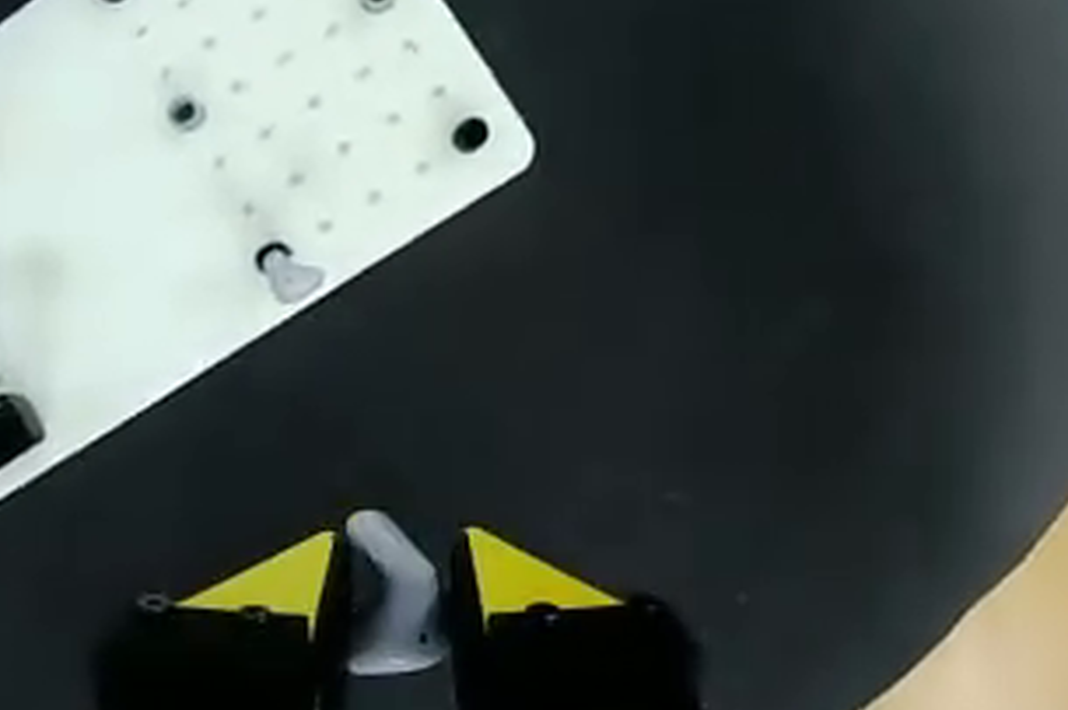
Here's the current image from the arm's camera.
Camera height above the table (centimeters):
26.6
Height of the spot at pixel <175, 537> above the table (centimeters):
0.0
